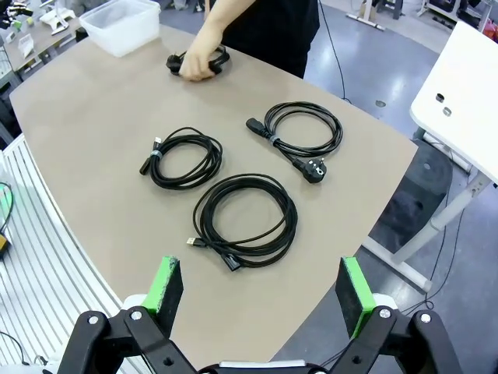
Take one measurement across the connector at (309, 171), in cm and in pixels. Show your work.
True size ≈ 3.7 cm
Opposite edges: (309, 161), (310, 183)
Apparent size = √((310 - 309)² + (183 - 161)²) = 22 px
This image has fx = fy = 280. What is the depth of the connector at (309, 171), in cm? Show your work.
Distance = focal length · true size / apparent size = 280 · 3.7 / 22 = 47.1 cm
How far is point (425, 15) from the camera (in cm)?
300.1
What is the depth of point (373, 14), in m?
2.658
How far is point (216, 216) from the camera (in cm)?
45.6
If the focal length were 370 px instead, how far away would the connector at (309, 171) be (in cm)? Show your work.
Distance = focal length · true size / apparent size = 370 · 3.7 / 22 = 62.2 cm
